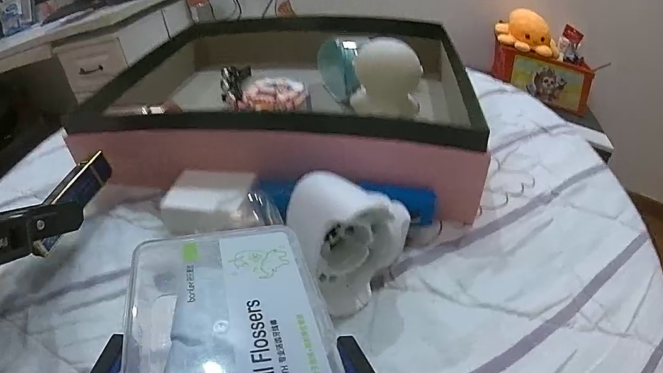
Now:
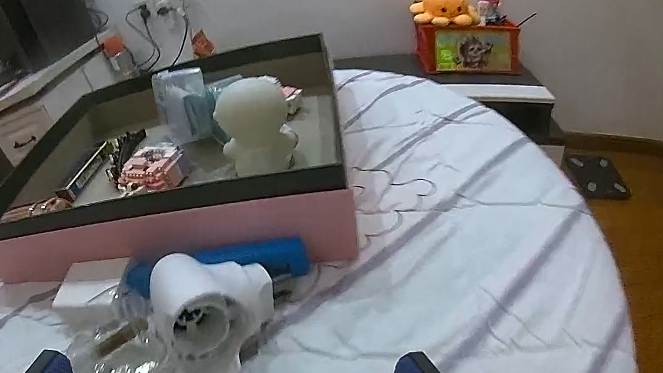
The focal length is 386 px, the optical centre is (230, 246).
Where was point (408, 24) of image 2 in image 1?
[489, 41]
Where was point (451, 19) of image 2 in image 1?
[533, 47]
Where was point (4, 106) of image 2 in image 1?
[77, 31]
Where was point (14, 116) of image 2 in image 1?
[84, 43]
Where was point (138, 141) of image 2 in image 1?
[243, 77]
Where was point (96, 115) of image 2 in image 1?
[200, 46]
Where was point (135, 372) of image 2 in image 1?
hidden
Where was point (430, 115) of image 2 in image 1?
[529, 121]
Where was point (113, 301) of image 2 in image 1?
[239, 208]
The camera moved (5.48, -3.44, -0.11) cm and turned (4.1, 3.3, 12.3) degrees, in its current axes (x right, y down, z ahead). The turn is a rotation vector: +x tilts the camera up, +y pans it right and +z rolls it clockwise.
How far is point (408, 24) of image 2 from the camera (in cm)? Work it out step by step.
Match in image 1: (489, 41)
Lens distortion: too large to triangulate
Estimated depth ≈ 104.9 cm
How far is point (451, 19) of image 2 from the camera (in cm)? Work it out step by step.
Match in image 1: (533, 47)
Lens distortion: too large to triangulate
Estimated depth ≈ 82.0 cm
